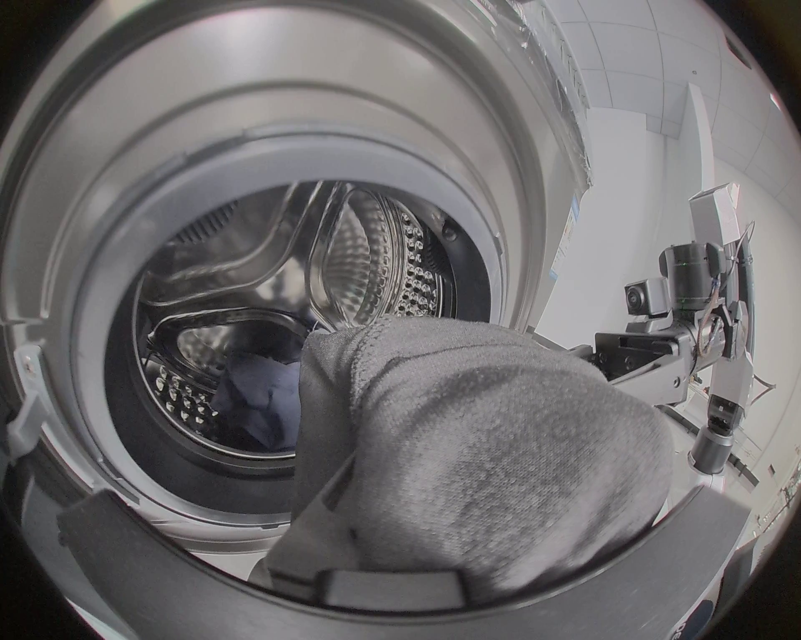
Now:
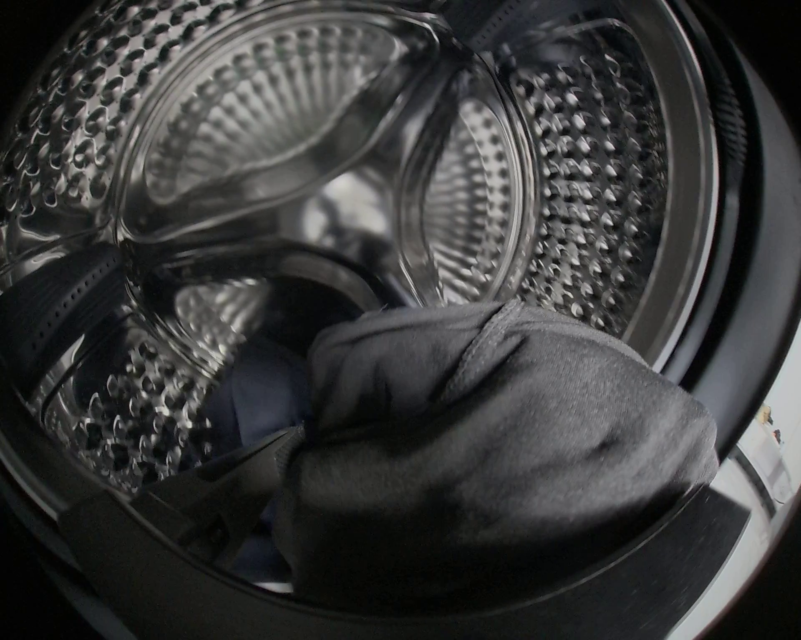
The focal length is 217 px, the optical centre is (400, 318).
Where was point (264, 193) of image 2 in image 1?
[236, 281]
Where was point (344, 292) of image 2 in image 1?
[285, 325]
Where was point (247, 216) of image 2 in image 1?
[227, 293]
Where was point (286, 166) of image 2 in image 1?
[245, 266]
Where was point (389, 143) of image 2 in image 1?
[301, 246]
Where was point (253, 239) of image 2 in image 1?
[231, 305]
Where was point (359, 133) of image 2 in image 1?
[284, 244]
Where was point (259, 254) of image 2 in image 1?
[235, 312]
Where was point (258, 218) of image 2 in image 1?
[233, 294]
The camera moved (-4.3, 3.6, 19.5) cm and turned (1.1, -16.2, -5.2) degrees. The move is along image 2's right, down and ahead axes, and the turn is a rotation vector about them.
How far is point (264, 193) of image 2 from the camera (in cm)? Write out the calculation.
In image 1: (236, 281)
Lens distortion: too large to triangulate
Depth by eye ≈ 15.0 cm
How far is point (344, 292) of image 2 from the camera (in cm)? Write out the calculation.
In image 1: (285, 325)
Lens distortion: too large to triangulate
Depth by eye ≈ 21.6 cm
